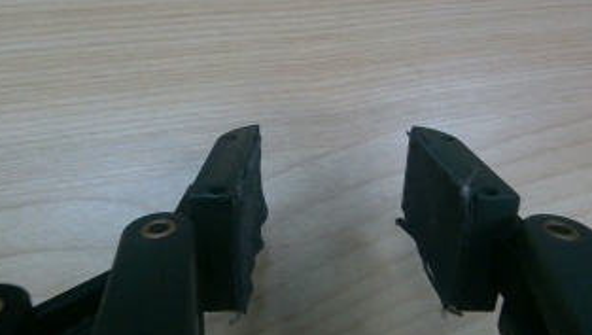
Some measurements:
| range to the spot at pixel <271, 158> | 12.9 cm |
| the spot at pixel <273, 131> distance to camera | 13.3 cm |
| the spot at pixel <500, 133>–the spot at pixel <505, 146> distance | 0.5 cm |
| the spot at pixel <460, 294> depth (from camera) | 7.8 cm |
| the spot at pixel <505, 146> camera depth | 13.8 cm |
